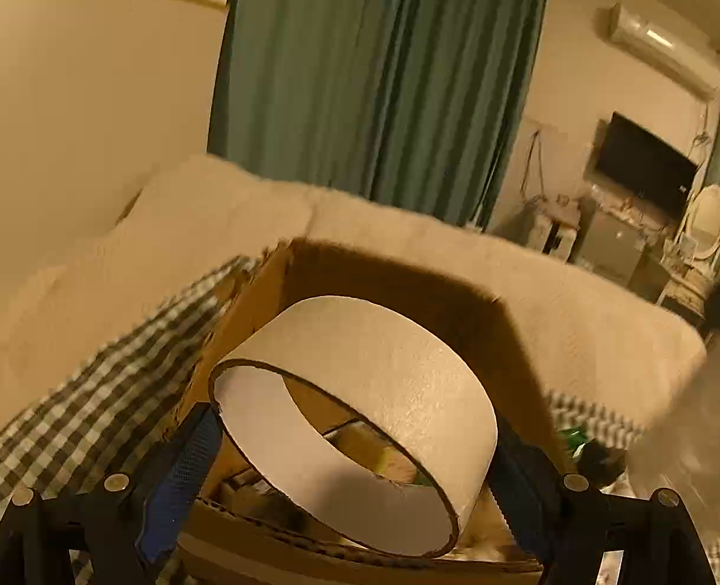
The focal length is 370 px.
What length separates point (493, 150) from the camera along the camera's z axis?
205.7 centimetres

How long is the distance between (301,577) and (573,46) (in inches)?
101.42

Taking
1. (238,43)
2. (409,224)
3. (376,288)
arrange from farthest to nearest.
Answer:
(238,43), (409,224), (376,288)

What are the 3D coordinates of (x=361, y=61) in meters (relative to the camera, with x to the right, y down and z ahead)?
(0.021, -1.292, 1.746)

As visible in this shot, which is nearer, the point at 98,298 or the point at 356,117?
the point at 98,298

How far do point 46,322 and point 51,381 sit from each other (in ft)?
0.347

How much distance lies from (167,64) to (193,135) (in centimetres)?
22.5

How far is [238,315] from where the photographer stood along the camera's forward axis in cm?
22.9

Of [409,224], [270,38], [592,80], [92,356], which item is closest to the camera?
[92,356]

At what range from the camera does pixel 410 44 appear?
193.5cm

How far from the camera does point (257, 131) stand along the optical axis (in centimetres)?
113.7

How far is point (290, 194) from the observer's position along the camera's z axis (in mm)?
718

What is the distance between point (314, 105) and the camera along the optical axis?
1422mm

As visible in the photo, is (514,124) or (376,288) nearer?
(376,288)

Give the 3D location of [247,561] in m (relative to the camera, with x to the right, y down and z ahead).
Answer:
(-0.050, 0.121, 0.126)

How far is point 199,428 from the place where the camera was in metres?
0.089

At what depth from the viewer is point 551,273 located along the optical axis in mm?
610

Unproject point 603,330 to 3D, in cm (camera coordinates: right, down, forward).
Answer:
(40.6, 5.7, 50.7)

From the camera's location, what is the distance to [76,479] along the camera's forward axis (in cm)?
15.9

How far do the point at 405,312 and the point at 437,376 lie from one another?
10.52 inches

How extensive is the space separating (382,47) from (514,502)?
240.8 cm

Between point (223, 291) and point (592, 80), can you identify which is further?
point (592, 80)

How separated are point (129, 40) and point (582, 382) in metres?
0.993
